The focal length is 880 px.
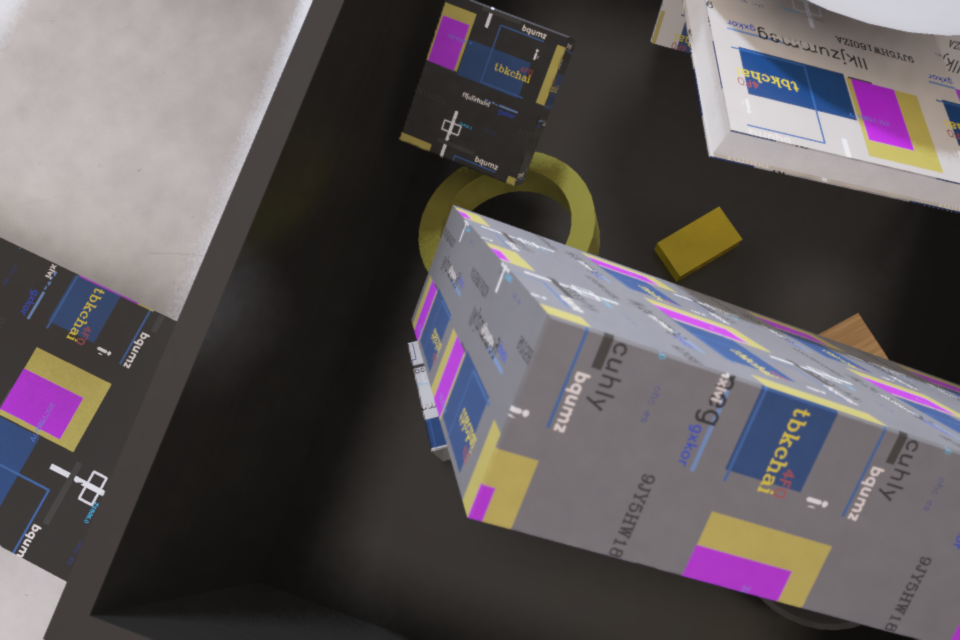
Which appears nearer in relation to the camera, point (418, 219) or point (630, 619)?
point (630, 619)

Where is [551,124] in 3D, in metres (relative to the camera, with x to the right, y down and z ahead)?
(0.049, -0.134, 0.602)

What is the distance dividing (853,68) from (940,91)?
48mm

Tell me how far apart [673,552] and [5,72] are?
61.3 centimetres

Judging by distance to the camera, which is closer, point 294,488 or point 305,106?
point 305,106

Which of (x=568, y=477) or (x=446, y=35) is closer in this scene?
(x=568, y=477)

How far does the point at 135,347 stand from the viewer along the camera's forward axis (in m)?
0.55

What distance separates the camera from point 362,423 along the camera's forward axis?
56.0cm

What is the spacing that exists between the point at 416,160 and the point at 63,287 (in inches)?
9.54

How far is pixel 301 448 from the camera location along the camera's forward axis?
54.1cm

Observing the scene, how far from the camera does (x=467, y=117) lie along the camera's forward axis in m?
0.49

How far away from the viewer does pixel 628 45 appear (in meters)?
0.61

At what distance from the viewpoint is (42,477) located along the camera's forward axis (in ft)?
1.75

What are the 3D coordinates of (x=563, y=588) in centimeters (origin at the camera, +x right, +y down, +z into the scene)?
(5.0, 16.2, 53.1)

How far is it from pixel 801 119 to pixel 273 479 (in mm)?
337

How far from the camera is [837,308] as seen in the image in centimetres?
56.3

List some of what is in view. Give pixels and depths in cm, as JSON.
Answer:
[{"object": "block", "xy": [698, 244], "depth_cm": 56.3}]

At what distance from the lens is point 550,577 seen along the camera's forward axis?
1.748 feet
